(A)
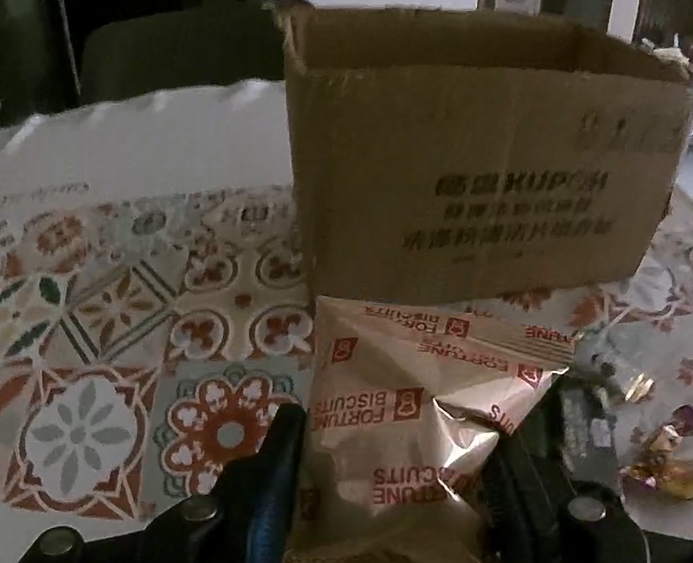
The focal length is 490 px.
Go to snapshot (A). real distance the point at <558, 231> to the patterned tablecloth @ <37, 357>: 34.0 cm.
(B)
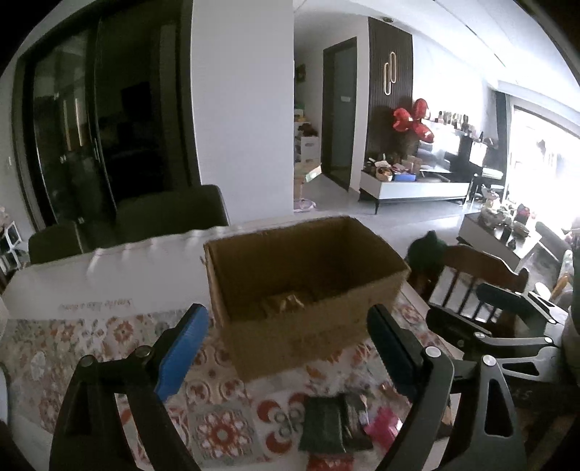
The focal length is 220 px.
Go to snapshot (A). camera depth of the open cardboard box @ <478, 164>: 23.4 cm.
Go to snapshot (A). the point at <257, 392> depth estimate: 25.9 cm.
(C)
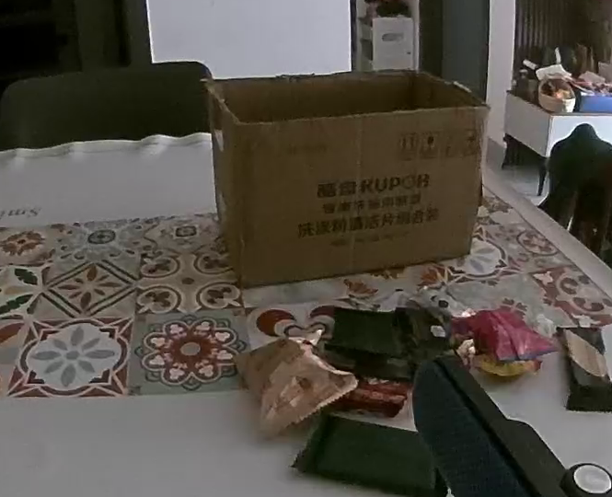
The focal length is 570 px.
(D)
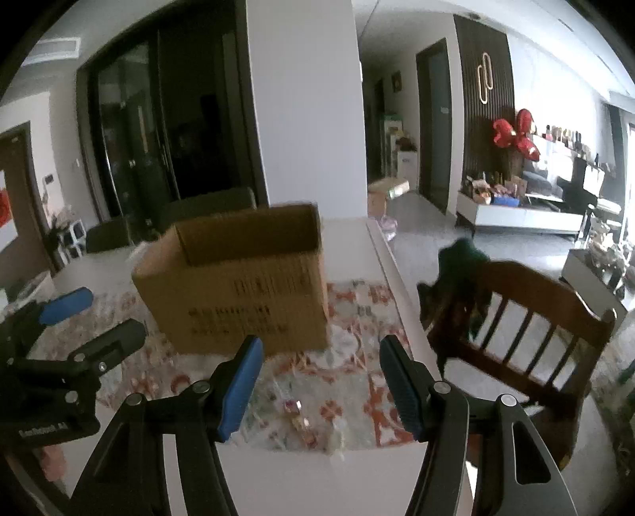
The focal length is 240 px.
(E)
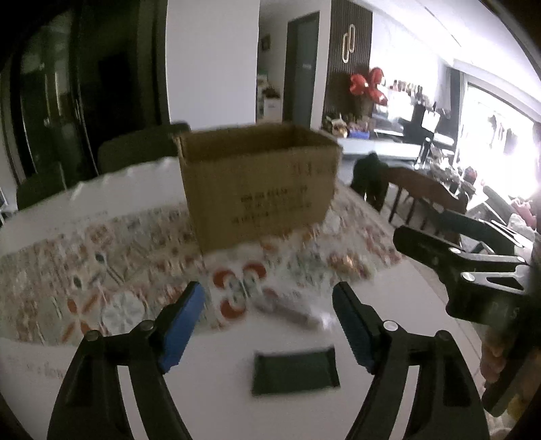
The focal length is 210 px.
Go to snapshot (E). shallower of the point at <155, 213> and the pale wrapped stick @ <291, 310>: The pale wrapped stick @ <291, 310>.
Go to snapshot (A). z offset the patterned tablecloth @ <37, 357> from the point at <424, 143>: 5.7 cm.
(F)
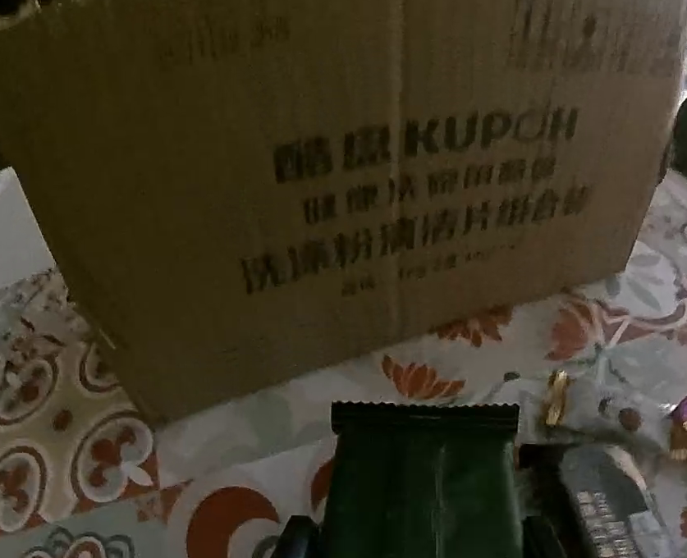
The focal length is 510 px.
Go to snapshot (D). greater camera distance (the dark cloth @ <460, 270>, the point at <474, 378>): The point at <474, 378>.
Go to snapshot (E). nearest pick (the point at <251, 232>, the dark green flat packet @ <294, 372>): The dark green flat packet @ <294, 372>.
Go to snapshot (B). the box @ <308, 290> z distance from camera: 39.7 cm.
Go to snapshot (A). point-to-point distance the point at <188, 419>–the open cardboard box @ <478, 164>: 19.9 cm.
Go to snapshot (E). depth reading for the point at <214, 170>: 22.6 cm.
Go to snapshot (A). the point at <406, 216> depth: 25.1 cm.
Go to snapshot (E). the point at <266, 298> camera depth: 25.0 cm.
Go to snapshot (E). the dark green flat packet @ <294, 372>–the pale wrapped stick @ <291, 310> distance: 7.7 cm.
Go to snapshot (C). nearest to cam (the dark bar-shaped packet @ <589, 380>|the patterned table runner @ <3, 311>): The dark bar-shaped packet.
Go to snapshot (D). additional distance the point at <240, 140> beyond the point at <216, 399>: 125.2 cm.
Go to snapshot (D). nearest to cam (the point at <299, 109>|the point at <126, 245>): The point at <126, 245>.
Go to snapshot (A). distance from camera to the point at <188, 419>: 24.7 cm.
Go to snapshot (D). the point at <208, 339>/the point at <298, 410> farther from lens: The point at <208, 339>.
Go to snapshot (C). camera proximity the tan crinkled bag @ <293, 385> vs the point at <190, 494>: The point at <190, 494>.
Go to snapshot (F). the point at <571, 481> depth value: 13.0 cm.
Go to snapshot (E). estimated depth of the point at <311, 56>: 209.0 cm.
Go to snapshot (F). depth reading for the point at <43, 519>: 15.3 cm.
